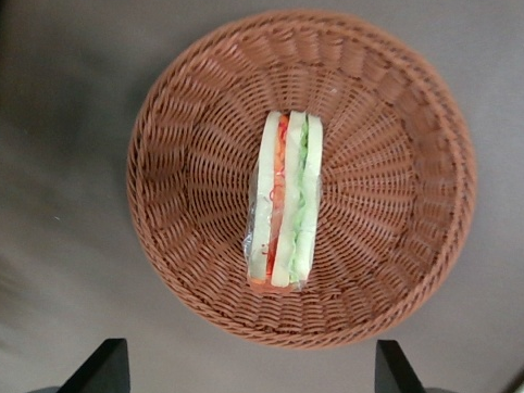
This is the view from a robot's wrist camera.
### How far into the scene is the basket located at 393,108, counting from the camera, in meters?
0.367 meters

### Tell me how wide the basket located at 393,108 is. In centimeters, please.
29.3 centimeters

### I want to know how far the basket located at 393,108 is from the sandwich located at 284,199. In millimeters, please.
132 millimeters

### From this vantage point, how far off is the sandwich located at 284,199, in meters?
0.325 meters

